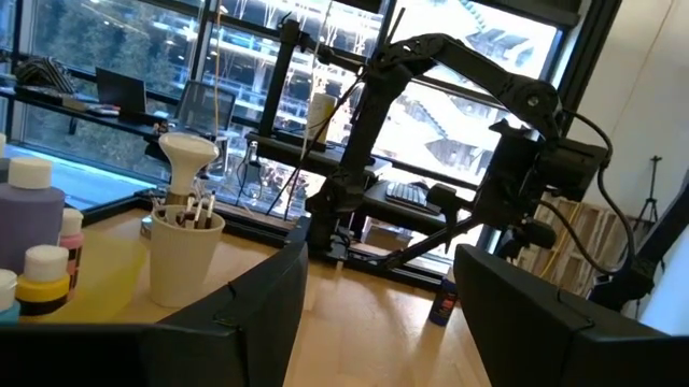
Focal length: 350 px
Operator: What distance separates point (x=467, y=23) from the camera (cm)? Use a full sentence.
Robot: Point (x=467, y=23) is at a depth of 323.3 centimeters.
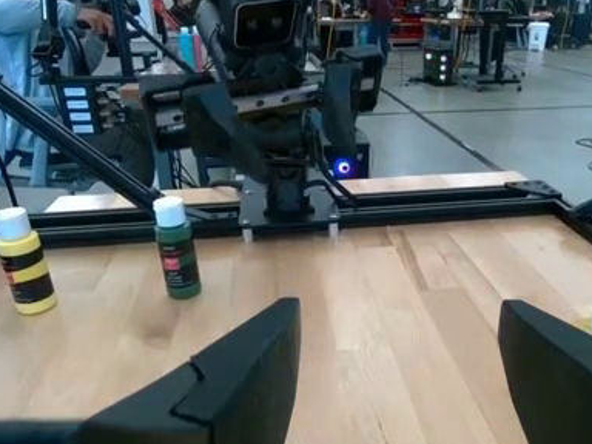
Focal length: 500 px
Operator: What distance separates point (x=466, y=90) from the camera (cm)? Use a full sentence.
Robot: Point (x=466, y=90) is at a depth of 583.4 centimeters.
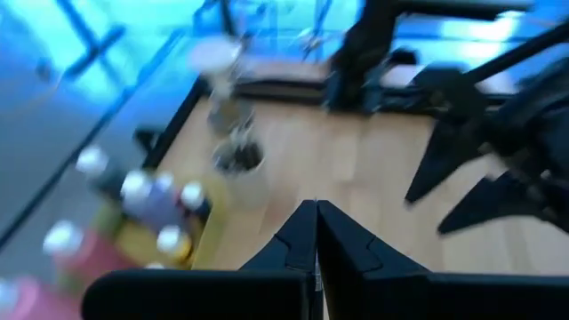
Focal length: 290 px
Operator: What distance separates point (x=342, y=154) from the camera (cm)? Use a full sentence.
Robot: Point (x=342, y=154) is at a depth of 55.9 centimeters.
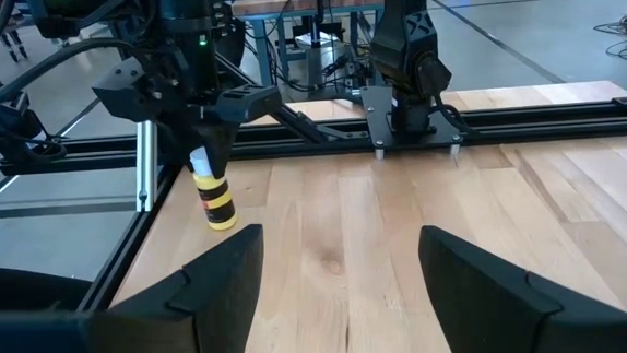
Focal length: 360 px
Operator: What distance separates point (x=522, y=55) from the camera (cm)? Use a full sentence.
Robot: Point (x=522, y=55) is at a depth of 301.9 centimeters.
